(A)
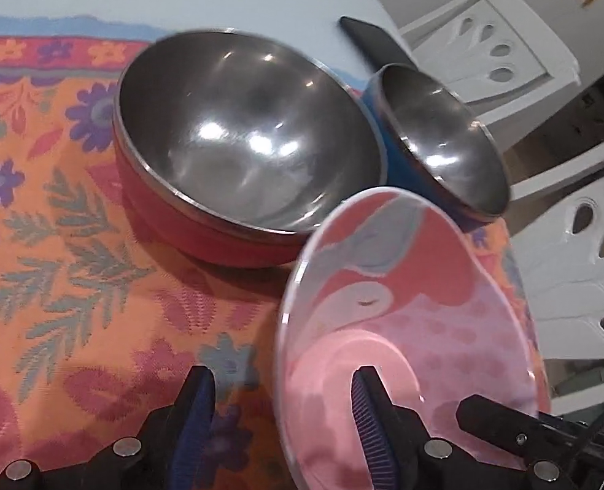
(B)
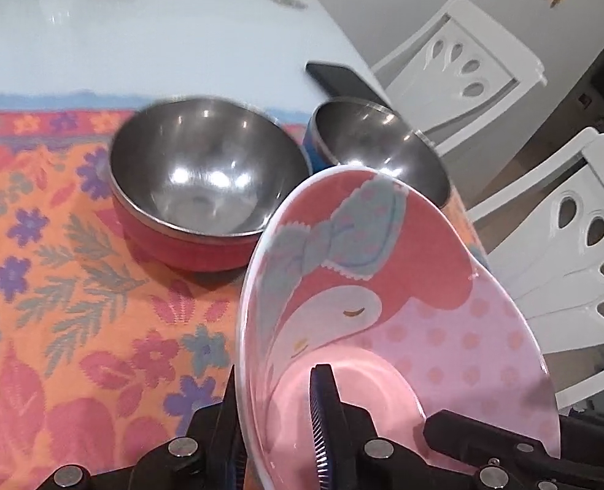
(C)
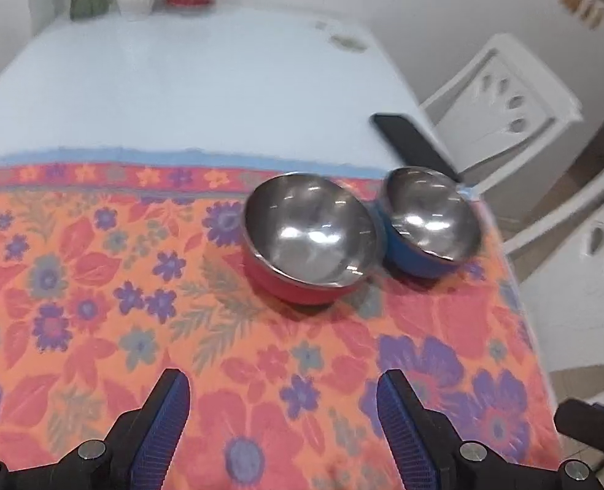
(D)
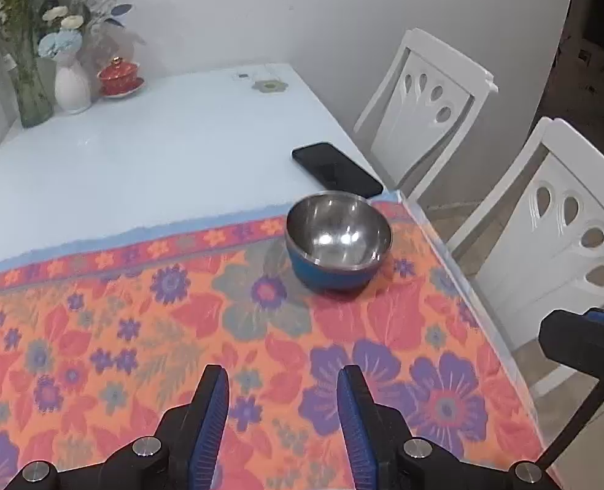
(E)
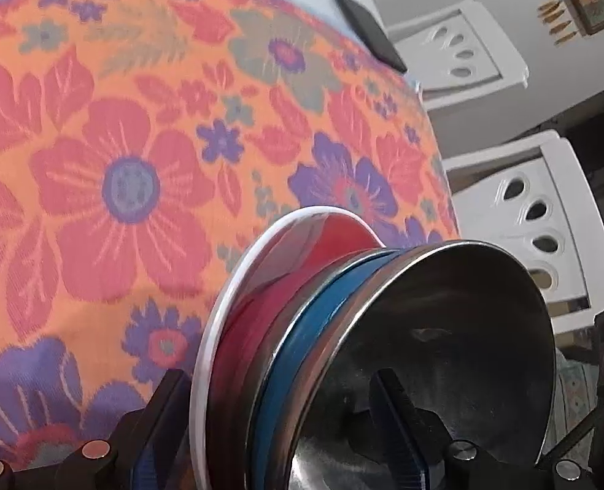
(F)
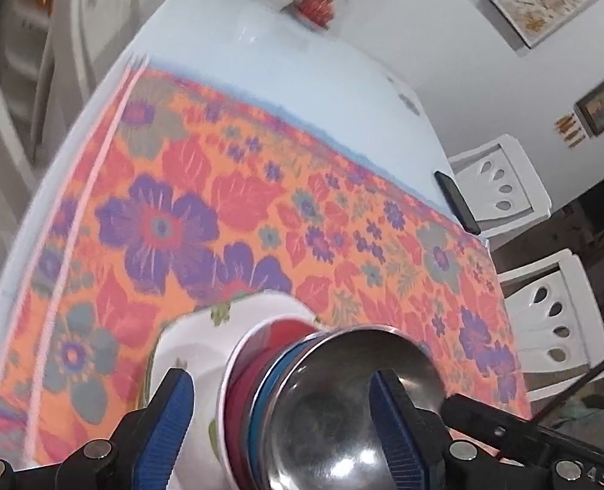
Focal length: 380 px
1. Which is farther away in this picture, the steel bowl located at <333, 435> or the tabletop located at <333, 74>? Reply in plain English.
The tabletop is more distant.
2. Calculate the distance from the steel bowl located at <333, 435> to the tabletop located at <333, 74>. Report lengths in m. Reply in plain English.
Just about 0.768 m.
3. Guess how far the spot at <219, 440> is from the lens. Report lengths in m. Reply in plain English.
About 0.149 m from the camera.
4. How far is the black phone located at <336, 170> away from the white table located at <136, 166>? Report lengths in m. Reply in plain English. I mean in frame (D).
Approximately 0.337 m.
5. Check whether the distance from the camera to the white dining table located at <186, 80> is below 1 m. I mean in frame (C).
Yes
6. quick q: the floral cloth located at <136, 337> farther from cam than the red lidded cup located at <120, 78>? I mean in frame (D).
No
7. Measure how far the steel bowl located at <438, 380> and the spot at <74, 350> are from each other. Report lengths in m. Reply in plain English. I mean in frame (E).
I get 0.148 m.
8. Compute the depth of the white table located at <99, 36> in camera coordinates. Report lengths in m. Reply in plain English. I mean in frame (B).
I'd estimate 0.371 m.
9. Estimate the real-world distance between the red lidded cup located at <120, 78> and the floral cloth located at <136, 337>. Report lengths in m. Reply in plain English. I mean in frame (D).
Around 0.686 m, point to point.
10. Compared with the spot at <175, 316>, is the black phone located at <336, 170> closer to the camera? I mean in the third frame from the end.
No
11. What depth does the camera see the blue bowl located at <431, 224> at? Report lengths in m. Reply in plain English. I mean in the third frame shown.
Around 0.389 m.
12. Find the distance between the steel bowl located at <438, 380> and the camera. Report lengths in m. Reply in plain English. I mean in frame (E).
The depth is 0.141 m.
